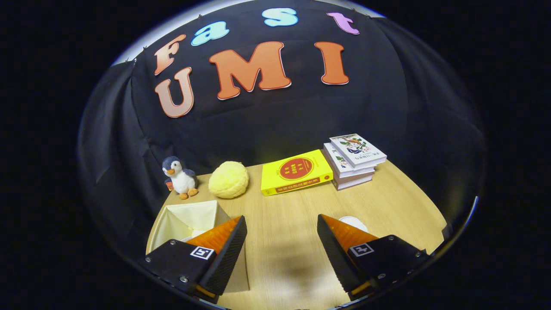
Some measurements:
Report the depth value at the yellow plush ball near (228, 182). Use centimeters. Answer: It's roughly 47 cm from the lens.
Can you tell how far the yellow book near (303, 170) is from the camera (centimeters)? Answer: The depth is 50 cm.
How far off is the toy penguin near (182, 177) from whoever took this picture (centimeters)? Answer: It's roughly 52 cm from the lens.
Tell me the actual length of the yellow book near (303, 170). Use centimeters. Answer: Around 26 cm, longest side.
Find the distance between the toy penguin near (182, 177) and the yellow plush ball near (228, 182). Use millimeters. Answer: The distance is about 263 mm.
